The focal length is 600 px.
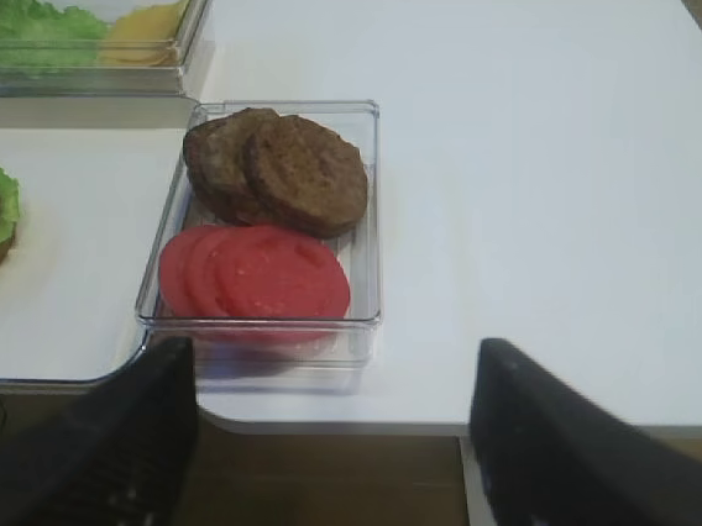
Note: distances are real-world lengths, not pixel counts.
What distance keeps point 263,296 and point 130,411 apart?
0.864 ft

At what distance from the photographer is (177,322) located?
0.32 meters

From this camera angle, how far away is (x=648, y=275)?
39.9 cm

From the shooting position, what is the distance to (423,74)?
0.54 m

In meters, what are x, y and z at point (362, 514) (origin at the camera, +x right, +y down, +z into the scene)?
(0.020, 0.435, 1.054)

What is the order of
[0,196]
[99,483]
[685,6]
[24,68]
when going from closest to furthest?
1. [99,483]
2. [0,196]
3. [24,68]
4. [685,6]

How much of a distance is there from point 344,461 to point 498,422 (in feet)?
3.48

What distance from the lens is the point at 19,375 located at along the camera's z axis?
1.149 feet

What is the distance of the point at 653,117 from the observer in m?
0.50

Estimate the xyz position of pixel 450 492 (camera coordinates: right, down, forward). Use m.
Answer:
(0.175, 0.403, 1.075)

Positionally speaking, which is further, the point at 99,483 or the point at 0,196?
the point at 0,196

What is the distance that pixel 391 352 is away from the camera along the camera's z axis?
14.31 inches

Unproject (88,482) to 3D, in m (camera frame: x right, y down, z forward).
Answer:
(-0.031, 0.026, 0.072)

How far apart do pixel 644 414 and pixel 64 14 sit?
56.5cm

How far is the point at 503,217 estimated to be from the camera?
0.43 m

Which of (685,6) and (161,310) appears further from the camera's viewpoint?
(685,6)

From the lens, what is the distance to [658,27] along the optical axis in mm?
585

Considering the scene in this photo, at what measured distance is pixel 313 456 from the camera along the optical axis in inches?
43.96

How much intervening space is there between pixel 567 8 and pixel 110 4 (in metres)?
0.45

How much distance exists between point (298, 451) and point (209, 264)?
2.780ft

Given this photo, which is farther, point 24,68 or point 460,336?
point 24,68

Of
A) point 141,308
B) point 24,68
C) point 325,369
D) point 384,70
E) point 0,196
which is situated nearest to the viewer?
point 141,308
